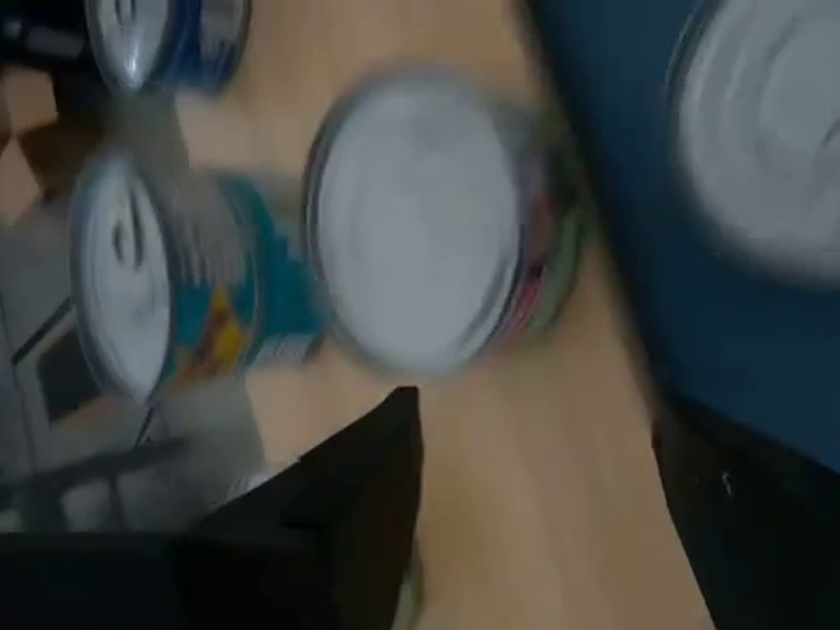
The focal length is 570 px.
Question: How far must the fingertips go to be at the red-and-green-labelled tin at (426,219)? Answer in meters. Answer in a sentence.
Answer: The gap between the jaw tips and the red-and-green-labelled tin at (426,219) is about 0.064m.

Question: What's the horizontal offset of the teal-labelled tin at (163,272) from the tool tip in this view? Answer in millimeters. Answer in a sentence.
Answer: Seen from the wrist camera, the teal-labelled tin at (163,272) is offset from the fingertips by 112mm to the left.

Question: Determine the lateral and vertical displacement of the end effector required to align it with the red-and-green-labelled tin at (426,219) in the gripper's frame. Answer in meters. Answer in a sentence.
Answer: The alignment correction needed for the red-and-green-labelled tin at (426,219) in the tool frame is 0.029m to the left and 0.030m up.

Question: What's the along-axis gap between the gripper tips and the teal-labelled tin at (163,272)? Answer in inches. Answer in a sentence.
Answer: In the gripper's forward direction, the gap from the tips to the teal-labelled tin at (163,272) measures 2.7in.

